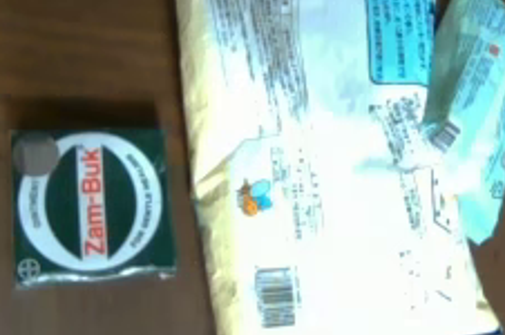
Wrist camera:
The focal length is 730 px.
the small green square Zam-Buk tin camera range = 294 millimeters
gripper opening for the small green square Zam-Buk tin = 59 millimeters
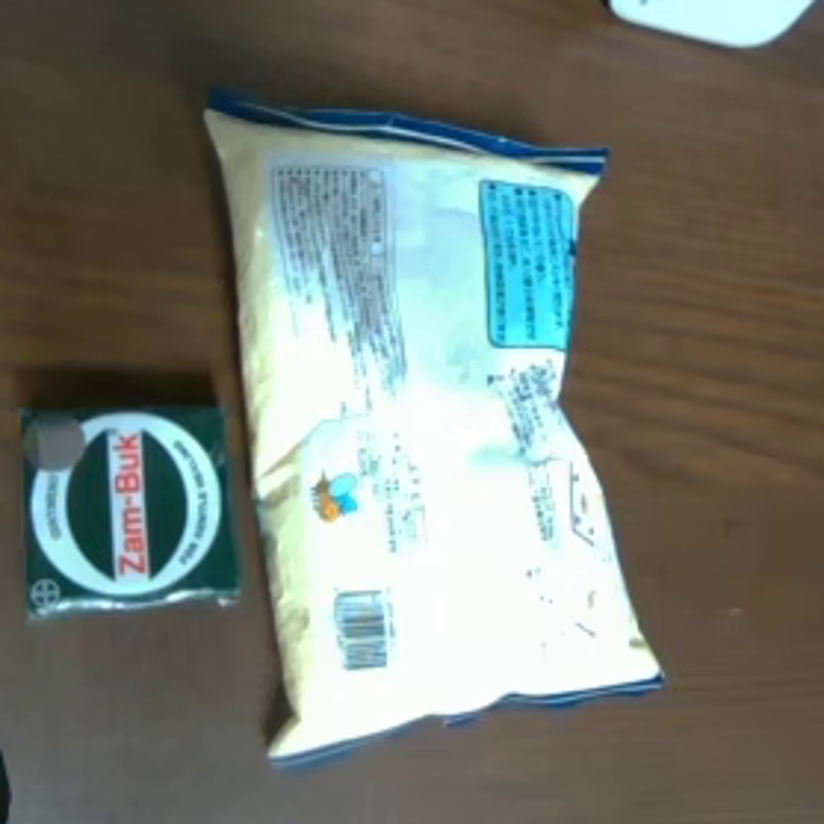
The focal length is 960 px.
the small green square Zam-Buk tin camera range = 295 millimeters
